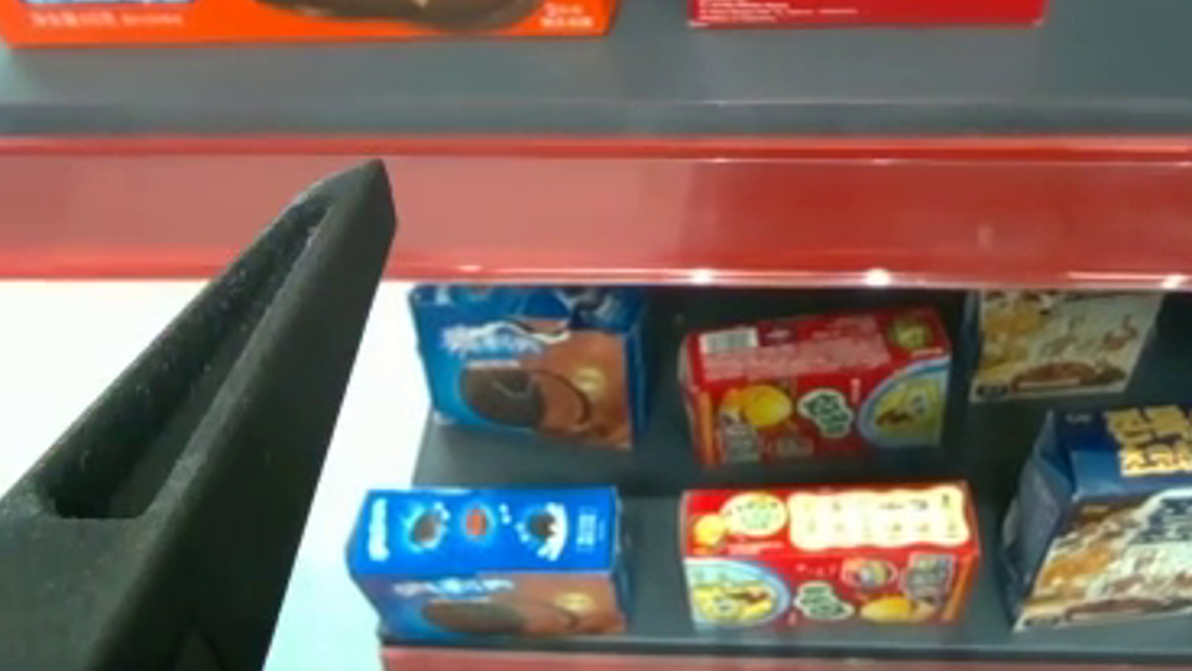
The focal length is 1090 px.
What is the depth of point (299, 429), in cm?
10.3
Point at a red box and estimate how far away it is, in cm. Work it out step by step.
Position in the image: (801, 552)
Edge pixels: (685, 558), (977, 553)
Span in the image = √((977 − 685)² + (558 − 553)²) = 292 px
Physical span ≈ 14.1 cm
Distance from the camera = focal length × physical span ÷ span in the image = 1090 × 14.1 ÷ 292 = 52.6 cm
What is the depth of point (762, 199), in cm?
27.2
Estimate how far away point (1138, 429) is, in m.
0.478
